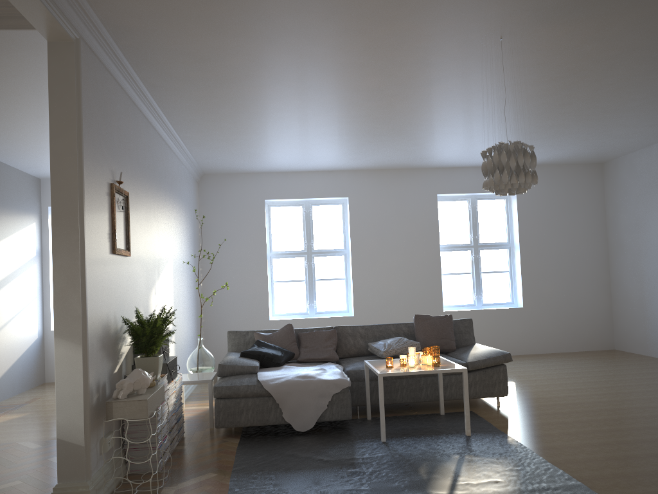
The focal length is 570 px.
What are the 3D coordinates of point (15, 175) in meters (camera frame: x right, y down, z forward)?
(-3.91, -1.00, 7.10)

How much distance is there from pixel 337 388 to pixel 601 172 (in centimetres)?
618

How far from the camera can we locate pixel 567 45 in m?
4.03

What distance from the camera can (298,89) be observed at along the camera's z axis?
15.4 ft

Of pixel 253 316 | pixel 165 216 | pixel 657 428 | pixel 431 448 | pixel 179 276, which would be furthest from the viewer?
pixel 253 316

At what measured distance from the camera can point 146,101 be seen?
4693mm

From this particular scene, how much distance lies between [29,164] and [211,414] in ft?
13.8

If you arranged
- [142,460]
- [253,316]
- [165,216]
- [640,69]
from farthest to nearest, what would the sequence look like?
[253,316] → [165,216] → [640,69] → [142,460]

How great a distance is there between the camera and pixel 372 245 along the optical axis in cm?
823

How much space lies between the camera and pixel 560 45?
402 centimetres

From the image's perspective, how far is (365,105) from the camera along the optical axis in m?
5.21

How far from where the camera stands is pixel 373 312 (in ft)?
26.9

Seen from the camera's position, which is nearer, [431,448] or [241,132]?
[431,448]

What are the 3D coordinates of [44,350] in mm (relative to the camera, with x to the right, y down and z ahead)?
(-3872, 1287, 7741)

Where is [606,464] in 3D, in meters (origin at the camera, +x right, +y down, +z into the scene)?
(1.71, 1.28, 3.52)

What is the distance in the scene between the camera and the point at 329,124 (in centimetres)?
578

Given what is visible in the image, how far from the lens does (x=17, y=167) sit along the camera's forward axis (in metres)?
7.09

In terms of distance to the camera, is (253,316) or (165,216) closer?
(165,216)

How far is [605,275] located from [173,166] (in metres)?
6.40

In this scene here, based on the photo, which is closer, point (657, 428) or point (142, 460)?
point (142, 460)

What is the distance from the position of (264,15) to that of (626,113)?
167 inches

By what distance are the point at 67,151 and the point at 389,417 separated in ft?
10.8

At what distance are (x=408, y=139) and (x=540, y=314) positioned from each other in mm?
3622
